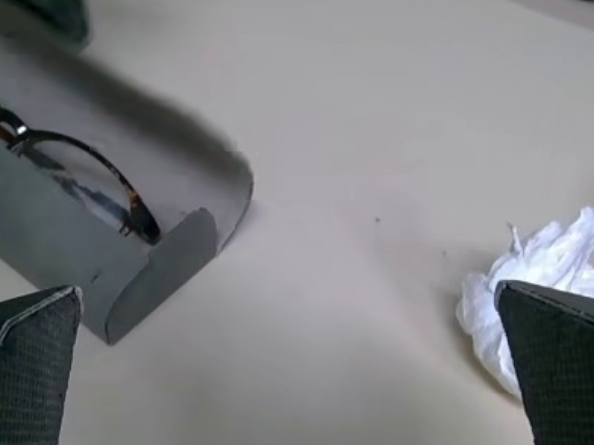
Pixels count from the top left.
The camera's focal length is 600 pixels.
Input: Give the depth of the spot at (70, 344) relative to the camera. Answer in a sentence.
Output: The distance between the lens and the spot at (70, 344) is 9.4 centimeters.
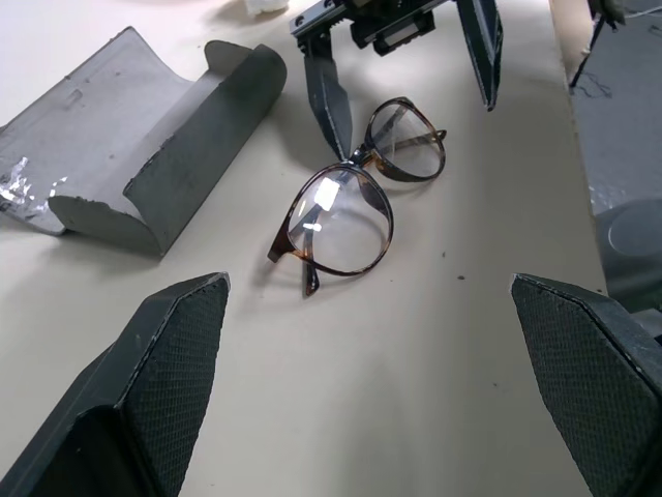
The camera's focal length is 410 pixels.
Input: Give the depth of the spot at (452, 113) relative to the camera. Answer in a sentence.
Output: The distance between the lens and the spot at (452, 113) is 24.5 centimeters.
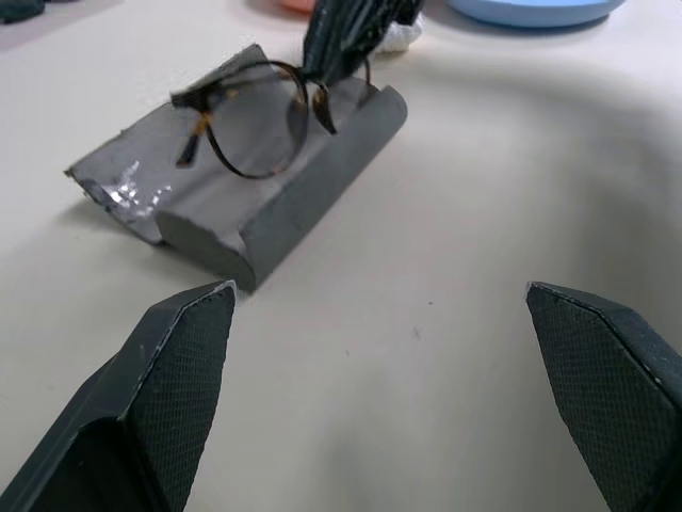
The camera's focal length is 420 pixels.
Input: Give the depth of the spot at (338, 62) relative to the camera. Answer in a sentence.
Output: The distance between the lens and the spot at (338, 62) is 18.9 centimeters.
